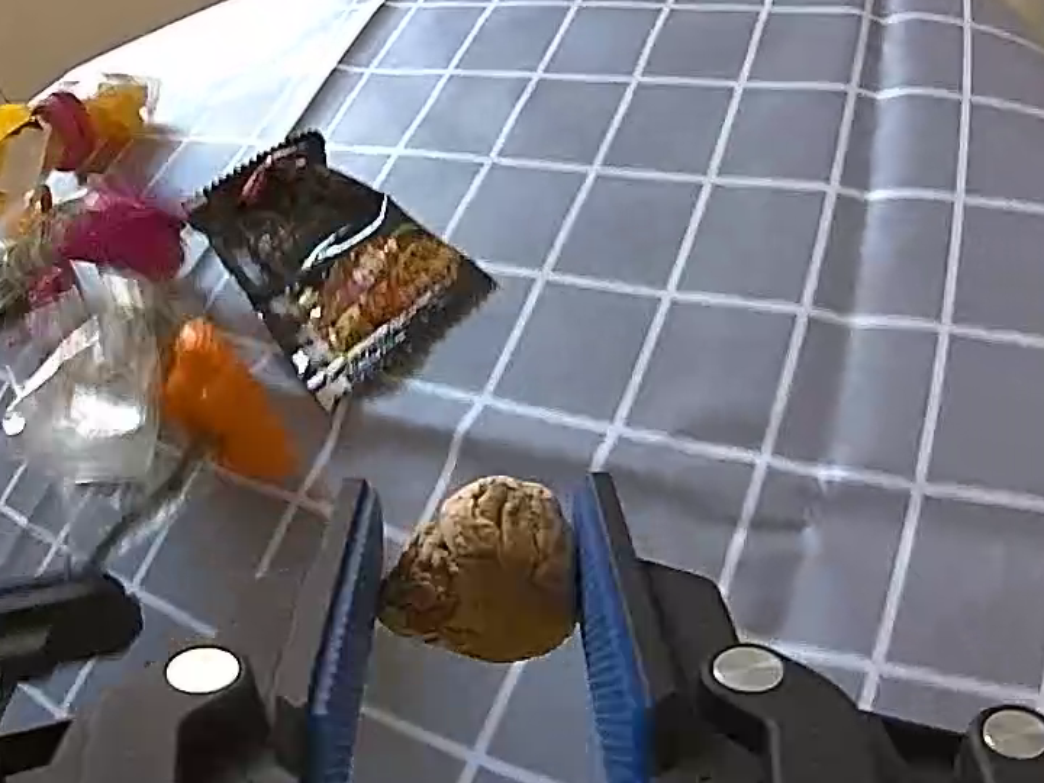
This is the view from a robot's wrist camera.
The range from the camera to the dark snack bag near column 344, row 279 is 24.5 cm.
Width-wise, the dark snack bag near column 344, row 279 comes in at 4.9 cm.
